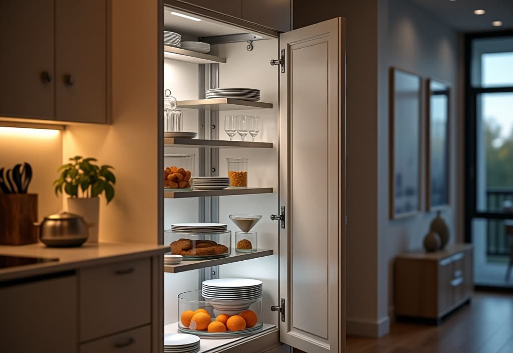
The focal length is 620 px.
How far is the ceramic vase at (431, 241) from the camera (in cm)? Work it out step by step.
Edges: (432, 231), (432, 252)
True span ≈ 19.2 cm
Span in the image = 252 - 231 = 21 px
Distance = focal length × true span / span in the image = 620 × 19.2 / 21 = 566.9 cm
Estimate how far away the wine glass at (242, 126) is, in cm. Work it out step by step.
Edges: (243, 115), (243, 141)
True span ≈ 13.6 cm
Span in the image = 141 - 115 = 26 px
Distance = focal length × true span / span in the image = 620 × 13.6 / 26 = 324.3 cm
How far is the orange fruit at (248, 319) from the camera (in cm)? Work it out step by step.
Edges: (245, 310), (253, 326)
True span ≈ 9.8 cm
Span in the image = √((253 - 245)² + (326 - 310)²) = 18 px
Distance = focal length × true span / span in the image = 620 × 9.8 / 18 = 337.6 cm
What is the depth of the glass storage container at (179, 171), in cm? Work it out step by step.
Edges: (179, 154), (179, 189)
True span ≈ 17.1 cm
Span in the image = 189 - 154 = 35 px
Distance = focal length × true span / span in the image = 620 × 17.1 / 35 = 302.9 cm
